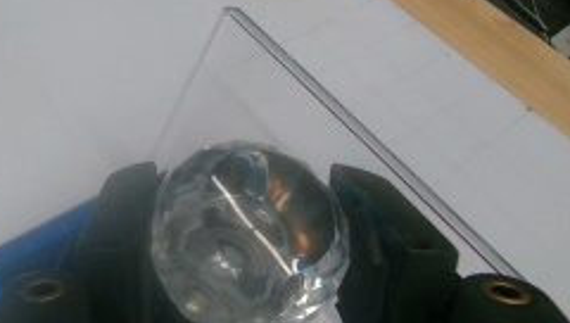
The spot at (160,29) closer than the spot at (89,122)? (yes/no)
No

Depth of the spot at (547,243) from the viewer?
281 millimetres

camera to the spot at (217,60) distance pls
300 millimetres

